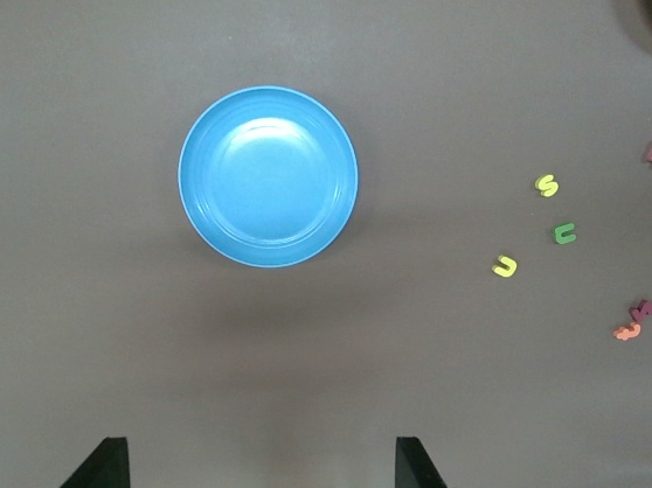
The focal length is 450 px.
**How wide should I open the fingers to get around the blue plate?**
19.8 centimetres

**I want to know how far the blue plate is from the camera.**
51.5 centimetres

